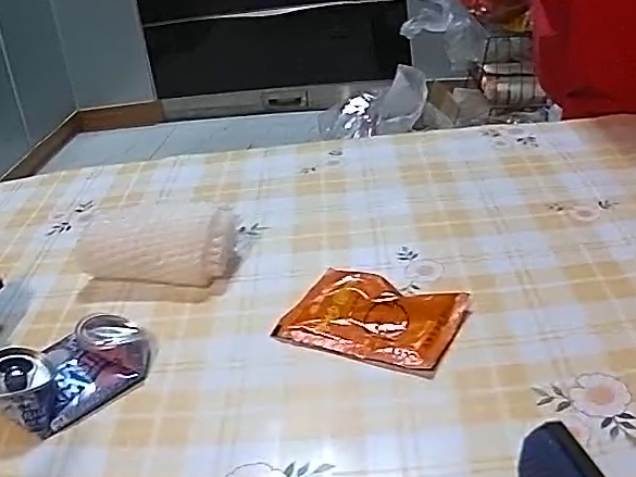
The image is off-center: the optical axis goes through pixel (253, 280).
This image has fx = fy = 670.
What is the 3D position of the orange snack packet relative to the camera, given as x, y, z in inches with axes x right, y down, z forward? Answer: (2.6, 1.8, 18.1)
